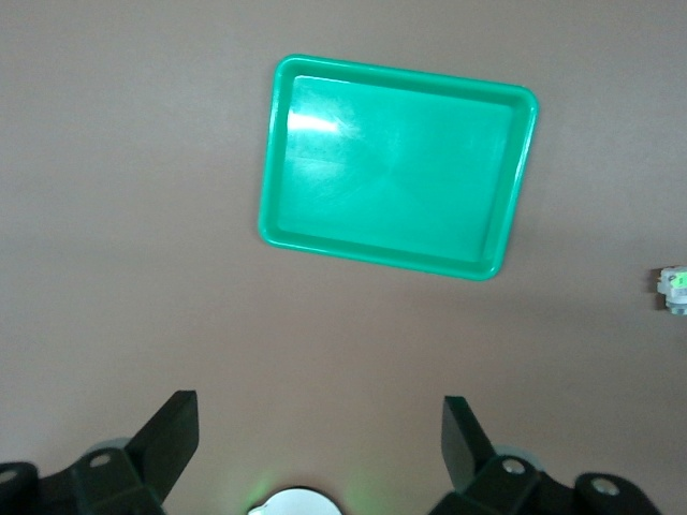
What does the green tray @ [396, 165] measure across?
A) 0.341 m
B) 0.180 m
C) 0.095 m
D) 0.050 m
A

